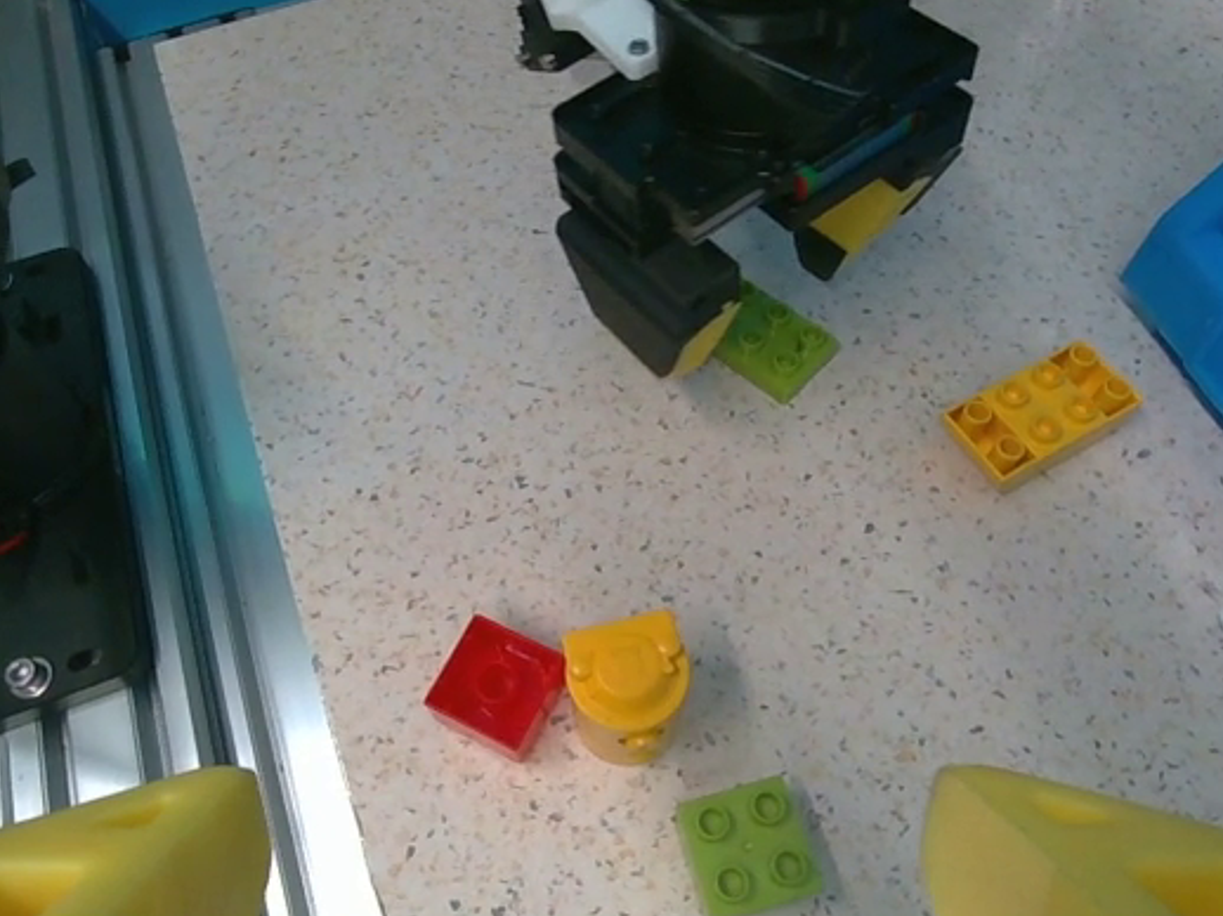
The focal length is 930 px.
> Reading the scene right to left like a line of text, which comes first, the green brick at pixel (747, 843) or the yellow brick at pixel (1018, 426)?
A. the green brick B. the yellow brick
B
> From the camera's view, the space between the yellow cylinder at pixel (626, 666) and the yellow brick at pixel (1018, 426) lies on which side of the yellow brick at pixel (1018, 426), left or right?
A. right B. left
B
